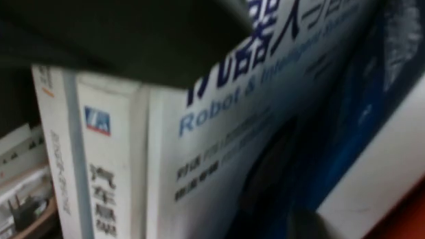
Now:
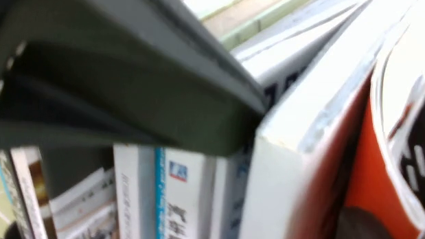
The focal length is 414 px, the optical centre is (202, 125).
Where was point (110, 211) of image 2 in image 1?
[43, 175]
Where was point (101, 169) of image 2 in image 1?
[26, 125]
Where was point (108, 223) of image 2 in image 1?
[41, 189]
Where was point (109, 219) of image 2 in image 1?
[43, 184]
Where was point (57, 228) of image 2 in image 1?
out of view
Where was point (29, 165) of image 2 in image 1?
out of view
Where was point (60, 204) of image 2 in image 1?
out of view
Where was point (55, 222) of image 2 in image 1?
out of view
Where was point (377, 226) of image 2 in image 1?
on the gripper
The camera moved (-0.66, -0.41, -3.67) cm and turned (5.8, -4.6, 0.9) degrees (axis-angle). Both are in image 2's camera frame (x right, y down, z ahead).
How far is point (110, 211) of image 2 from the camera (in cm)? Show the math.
In image 1: (43, 175)
Lens distortion: small
With the camera's turn undone = (43, 175) rotated by (-5.8, 4.6, -0.9) degrees = (79, 218)
Disparity in x = 79 − 110 = -31 px
Pixels from centre = 79 − 202 = -123 px
Depth = (focal length × move right − pixels from centre × move ahead) ÷ disparity = (414 × (-0.66) − (-123) × (-3.67)) ÷ (-31) = (-273.24 − 451.41) ÷ (-31) = -724.65 ÷ (-31) = 23.4 cm
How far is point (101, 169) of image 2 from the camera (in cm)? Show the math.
In image 1: (26, 125)
Lens distortion: small
With the camera's turn undone = (26, 125) rotated by (-5.8, 4.6, -0.9) degrees = (64, 169)
Disparity in x = 64 − 101 = -37 px
Pixels from centre = 64 − 202 = -138 px
Depth = (focal length × move right − pixels from centre × move ahead) ÷ disparity = (414 × (-0.66) − (-138) × (-3.67)) ÷ (-37) = (-273.24 − 506.46) ÷ (-37) = -779.7 ÷ (-37) = 21.1 cm
